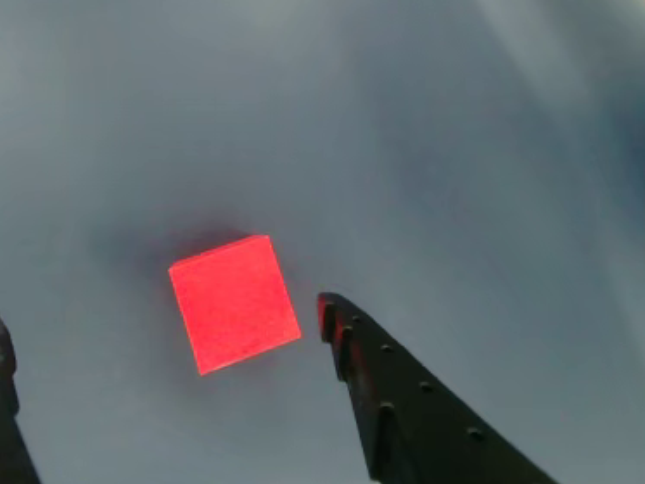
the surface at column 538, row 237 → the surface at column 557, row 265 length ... 0.6 inches
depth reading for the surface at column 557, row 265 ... 8.4 inches
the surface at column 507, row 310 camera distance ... 8.2 inches
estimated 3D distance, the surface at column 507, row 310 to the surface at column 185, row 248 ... 5.5 inches
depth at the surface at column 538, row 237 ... 8.3 inches
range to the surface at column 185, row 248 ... 6.6 inches
